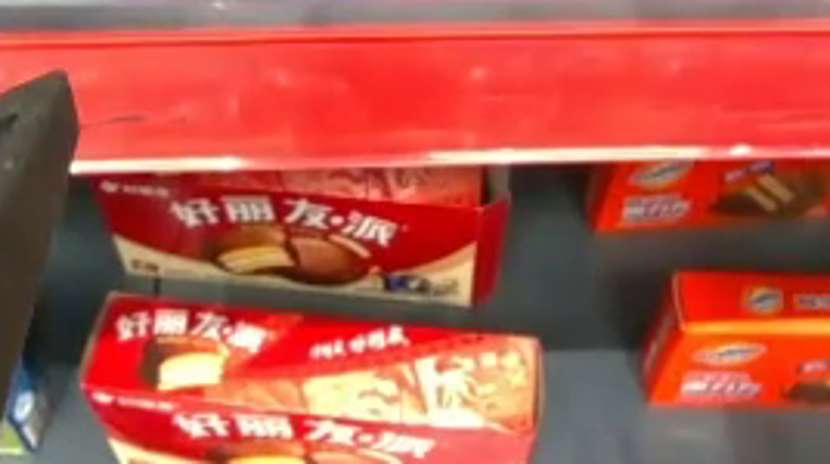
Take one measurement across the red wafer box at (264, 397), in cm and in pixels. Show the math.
Real size: about 24.6 cm
Edges: (81, 378), (537, 427)
Size in the image = sqrt((537 - 81)^2 + (427 - 378)^2) = 459 px
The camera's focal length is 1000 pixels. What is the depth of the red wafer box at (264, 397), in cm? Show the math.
Distance from the camera = focal length * real size / size in the image = 1000 * 24.6 / 459 = 53.6 cm
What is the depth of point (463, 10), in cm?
27.4
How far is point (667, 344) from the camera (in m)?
0.601
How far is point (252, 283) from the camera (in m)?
0.683
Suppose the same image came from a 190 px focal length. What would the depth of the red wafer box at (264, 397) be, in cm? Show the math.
Distance from the camera = focal length * real size / size in the image = 190 * 24.6 / 459 = 10.2 cm
